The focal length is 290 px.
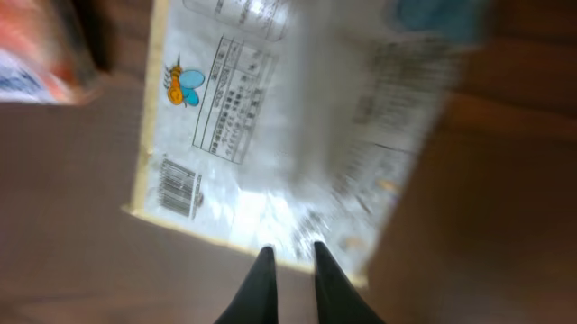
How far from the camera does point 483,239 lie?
0.20m

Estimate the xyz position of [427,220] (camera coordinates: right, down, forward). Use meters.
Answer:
(0.091, 0.039, 0.186)

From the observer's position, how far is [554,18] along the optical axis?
121mm

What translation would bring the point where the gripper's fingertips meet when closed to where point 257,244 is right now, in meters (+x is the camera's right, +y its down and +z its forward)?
(-0.019, 0.022, 0.104)

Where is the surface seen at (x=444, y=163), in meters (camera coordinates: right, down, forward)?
(0.088, 0.002, 0.161)

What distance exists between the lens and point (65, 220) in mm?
188

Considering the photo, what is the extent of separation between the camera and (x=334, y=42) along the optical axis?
0.13m

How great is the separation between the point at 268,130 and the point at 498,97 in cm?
11.3

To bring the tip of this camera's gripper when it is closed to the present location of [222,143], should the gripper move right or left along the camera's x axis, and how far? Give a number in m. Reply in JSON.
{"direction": "left", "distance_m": 0.034}

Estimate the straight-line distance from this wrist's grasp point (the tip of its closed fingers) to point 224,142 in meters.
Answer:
0.08

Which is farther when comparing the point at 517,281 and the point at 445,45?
the point at 517,281

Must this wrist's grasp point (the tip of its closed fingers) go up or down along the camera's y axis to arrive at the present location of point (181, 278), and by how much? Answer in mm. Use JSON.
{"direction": "down", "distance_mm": 55}

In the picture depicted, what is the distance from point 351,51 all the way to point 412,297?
201 millimetres

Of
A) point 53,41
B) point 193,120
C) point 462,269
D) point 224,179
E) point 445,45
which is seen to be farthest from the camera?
point 462,269

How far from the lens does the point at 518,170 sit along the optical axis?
0.537 feet

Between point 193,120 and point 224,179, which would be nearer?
point 193,120

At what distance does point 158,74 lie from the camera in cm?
13.5

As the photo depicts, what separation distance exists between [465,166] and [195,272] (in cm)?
19.4

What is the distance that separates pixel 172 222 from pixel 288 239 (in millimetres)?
76

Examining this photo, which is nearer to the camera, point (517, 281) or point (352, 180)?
point (352, 180)

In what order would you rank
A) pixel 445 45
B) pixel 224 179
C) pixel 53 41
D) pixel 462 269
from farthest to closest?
pixel 462 269
pixel 224 179
pixel 445 45
pixel 53 41

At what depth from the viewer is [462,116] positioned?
0.15 m

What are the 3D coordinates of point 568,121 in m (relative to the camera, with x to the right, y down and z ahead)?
(0.143, -0.020, 0.147)

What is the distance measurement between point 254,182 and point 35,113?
0.384ft

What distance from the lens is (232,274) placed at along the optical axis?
0.715 feet

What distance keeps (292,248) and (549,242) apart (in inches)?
6.83

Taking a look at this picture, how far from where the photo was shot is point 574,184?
16.8cm
